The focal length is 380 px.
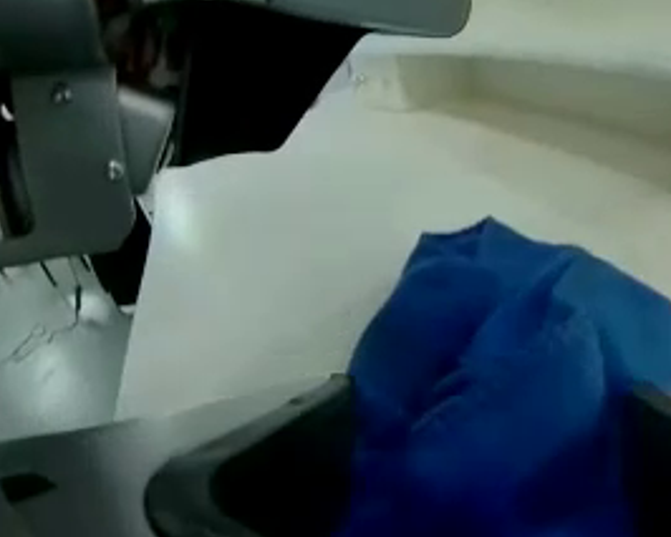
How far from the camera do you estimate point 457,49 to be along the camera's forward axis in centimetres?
37.2

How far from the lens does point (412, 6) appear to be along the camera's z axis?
0.302 feet

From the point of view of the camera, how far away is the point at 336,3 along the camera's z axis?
3.27 inches

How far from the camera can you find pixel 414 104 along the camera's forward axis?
0.51 meters

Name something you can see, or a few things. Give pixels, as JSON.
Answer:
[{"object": "cloth", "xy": [510, 407]}]

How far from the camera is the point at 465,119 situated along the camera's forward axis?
1.325 feet

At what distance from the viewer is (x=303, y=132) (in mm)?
557
